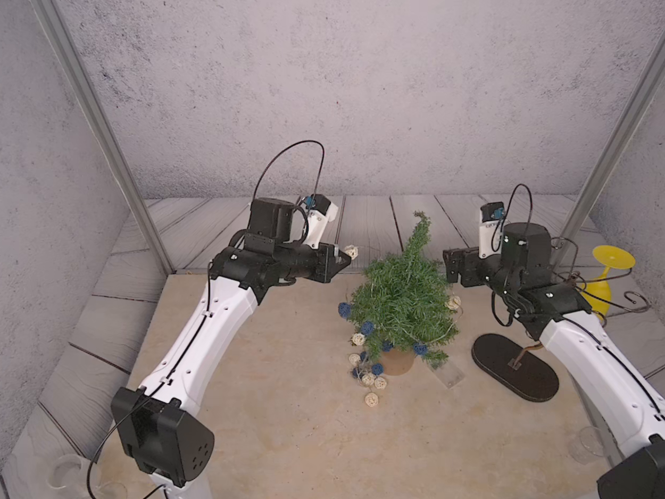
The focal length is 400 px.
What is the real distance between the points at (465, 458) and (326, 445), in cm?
30.4
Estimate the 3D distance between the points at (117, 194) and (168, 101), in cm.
28.3
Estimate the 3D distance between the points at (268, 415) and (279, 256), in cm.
45.5
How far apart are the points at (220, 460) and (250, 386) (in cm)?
18.3
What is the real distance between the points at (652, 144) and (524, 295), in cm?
60.0
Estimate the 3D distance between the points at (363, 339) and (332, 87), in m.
0.556
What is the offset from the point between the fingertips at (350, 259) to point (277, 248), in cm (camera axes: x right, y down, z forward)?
-12.1, -0.6, -12.3
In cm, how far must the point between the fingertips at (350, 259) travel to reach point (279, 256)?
17.5
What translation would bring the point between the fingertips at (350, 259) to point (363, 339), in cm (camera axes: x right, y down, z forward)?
3.2, 16.5, 12.3
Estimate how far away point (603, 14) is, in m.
0.774
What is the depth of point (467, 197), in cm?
109.0
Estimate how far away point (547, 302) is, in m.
0.553
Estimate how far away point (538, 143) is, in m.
0.970
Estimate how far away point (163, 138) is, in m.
0.952
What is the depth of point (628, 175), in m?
0.941
